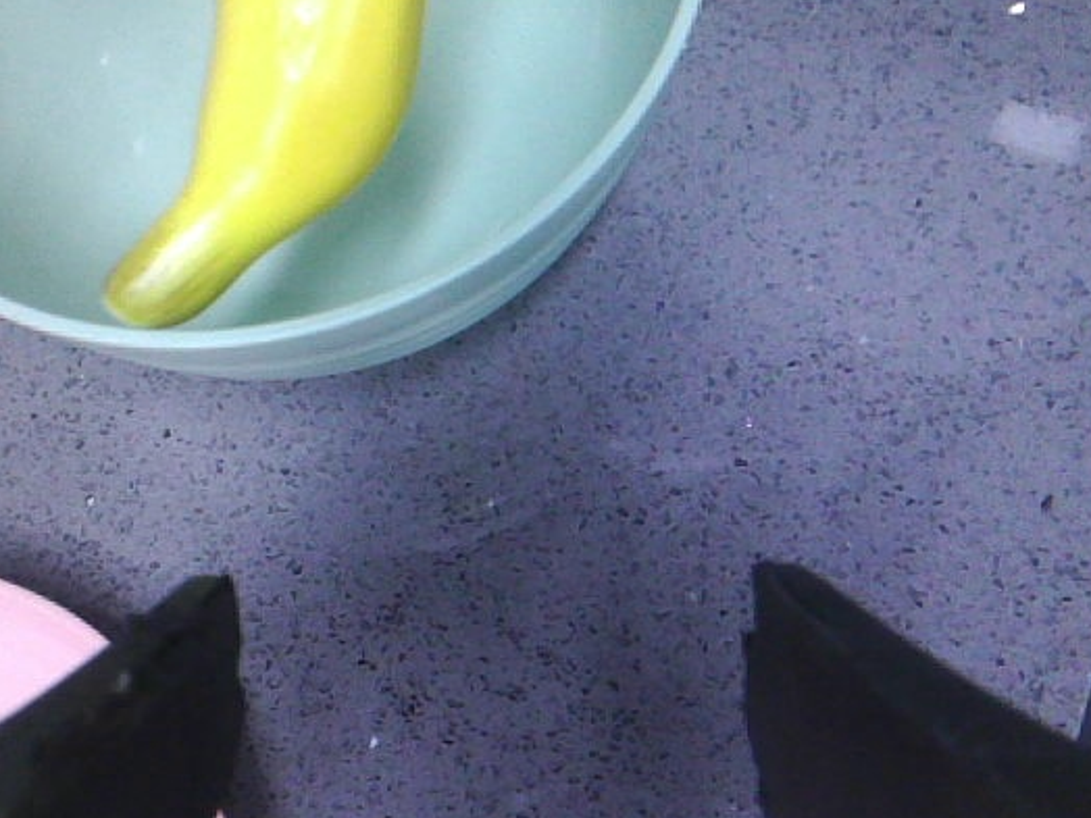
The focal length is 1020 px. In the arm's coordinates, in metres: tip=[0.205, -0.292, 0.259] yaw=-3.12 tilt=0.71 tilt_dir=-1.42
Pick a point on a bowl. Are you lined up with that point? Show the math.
Bowl: at (13, 82)
Where the gripper would land if lowered vertically: (521, 732)
Offset right in the picture ≈ -0.127 m
Offset up in the picture ≈ 0.150 m
Picture right, in the arm's axes = (cos(yaw), sin(yaw)) = (cos(-3.12), sin(-3.12)) = (-1.000, -0.022)
Picture up, in the arm's axes = (-sin(yaw), cos(yaw)) = (0.022, -1.000)
Move = offset right * picture right + offset up * picture up = -0.127 * (-1.000, -0.022) + 0.150 * (0.022, -1.000) = (0.130, -0.147) m
Target = tip + move = (0.205, -0.292) + (0.130, -0.147) = (0.335, -0.439) m
Length of the move = sqrt(0.130^2 + (-0.147)^2) = 0.196 m
Lined up (within 0.02 m)? 0.196 >= 0.02, so no
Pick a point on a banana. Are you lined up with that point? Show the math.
Banana: at (319, 19)
Where the gripper would land if lowered vertically: (521, 732)
Offset right in the picture ≈ -0.039 m
Offset up in the picture ≈ 0.131 m
Picture right, in the arm's axes = (cos(yaw), sin(yaw)) = (cos(-3.12), sin(-3.12)) = (-1.000, -0.022)
Picture up, in the arm's axes = (-sin(yaw), cos(yaw)) = (0.022, -1.000)
Move = offset right * picture right + offset up * picture up = -0.039 * (-1.000, -0.022) + 0.131 * (0.022, -1.000) = (0.042, -0.130) m
Target = tip + move = (0.205, -0.292) + (0.042, -0.130) = (0.247, -0.422) m
Length of the move = sqrt(0.042^2 + (-0.130)^2) = 0.137 m
Lined up (within 0.02 m)? 0.137 >= 0.02, so no
